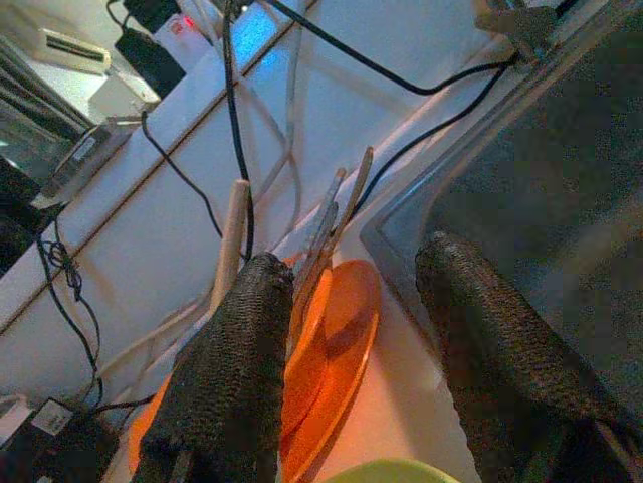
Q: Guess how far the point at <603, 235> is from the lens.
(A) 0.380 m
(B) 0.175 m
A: (A)
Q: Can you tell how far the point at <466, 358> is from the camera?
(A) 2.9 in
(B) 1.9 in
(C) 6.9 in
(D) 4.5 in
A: (A)
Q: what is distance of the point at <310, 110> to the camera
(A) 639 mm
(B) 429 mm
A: (B)
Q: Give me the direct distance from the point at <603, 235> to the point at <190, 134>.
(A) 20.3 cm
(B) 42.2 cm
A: (B)
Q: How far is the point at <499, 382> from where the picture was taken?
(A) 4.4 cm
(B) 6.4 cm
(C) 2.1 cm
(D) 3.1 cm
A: (B)
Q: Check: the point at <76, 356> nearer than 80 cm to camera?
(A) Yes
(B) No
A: (A)
